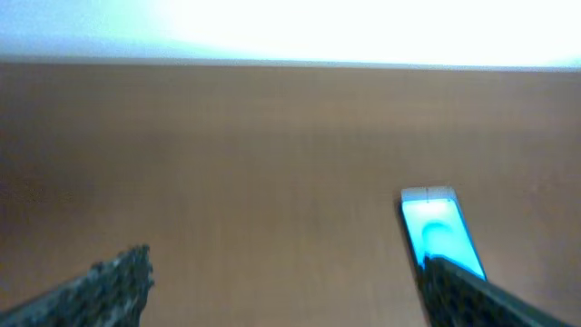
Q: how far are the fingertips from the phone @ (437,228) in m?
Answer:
0.317 m
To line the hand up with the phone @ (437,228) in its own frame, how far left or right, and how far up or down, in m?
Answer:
0.177 m right, 0.153 m down
